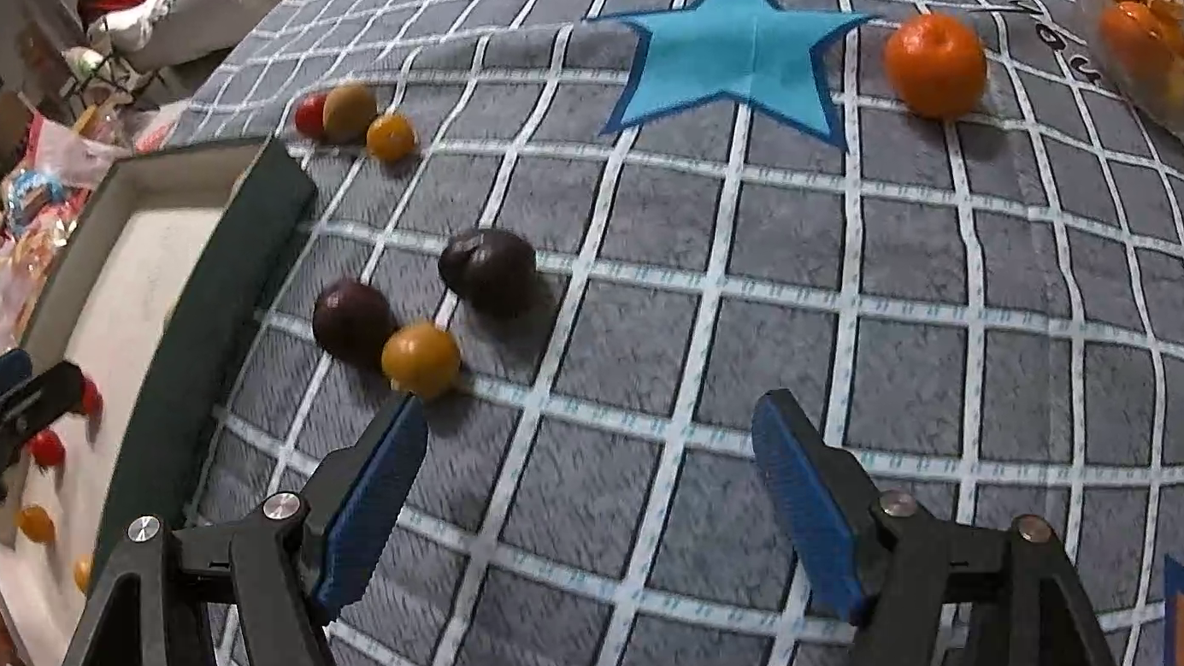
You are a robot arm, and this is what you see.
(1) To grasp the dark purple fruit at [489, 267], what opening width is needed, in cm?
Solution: ~2.8 centimeters
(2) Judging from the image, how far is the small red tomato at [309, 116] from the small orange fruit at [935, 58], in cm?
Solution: ~26.2 centimeters
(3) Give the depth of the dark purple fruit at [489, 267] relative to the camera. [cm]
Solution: ~14.1 centimeters
